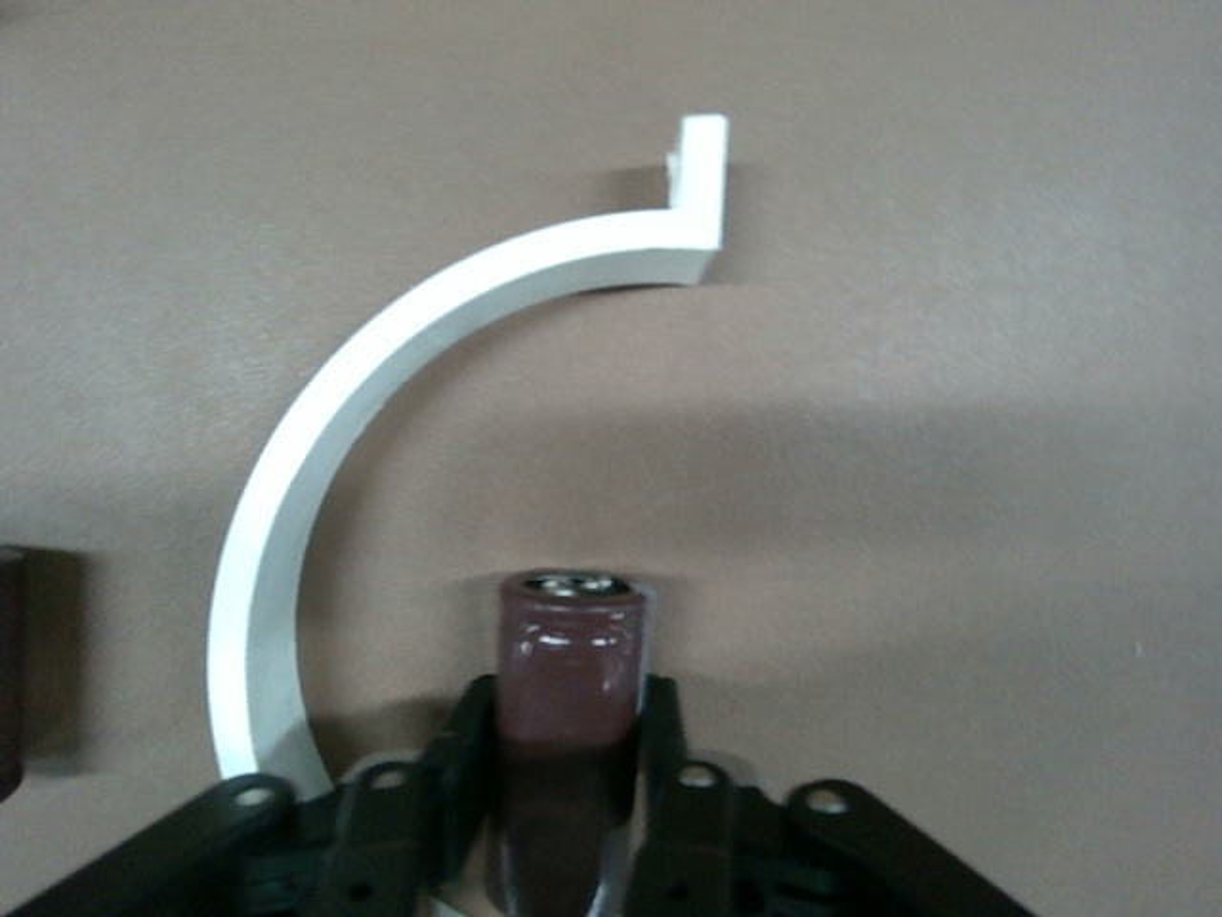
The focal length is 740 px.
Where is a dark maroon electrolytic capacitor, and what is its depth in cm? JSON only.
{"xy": [575, 629], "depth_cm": 12.9}
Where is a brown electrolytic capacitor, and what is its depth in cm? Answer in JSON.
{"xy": [10, 558], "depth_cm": 14.0}
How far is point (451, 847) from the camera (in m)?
0.12
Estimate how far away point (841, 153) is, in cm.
15.5
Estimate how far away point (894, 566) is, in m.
0.16
